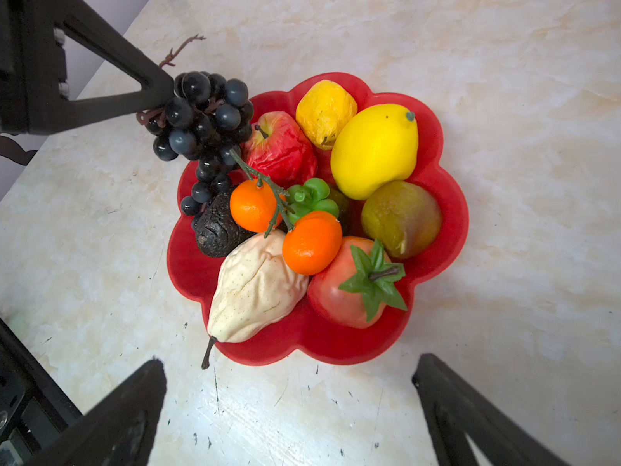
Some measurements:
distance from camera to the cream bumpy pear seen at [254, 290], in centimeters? 18.5 cm
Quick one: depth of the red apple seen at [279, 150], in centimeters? 22.6 cm
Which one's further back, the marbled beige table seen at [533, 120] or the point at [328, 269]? the marbled beige table seen at [533, 120]
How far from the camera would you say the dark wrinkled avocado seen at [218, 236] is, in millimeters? 211 mm
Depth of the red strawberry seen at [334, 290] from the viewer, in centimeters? 17.3 cm
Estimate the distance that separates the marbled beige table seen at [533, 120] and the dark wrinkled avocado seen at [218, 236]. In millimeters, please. 297 mm
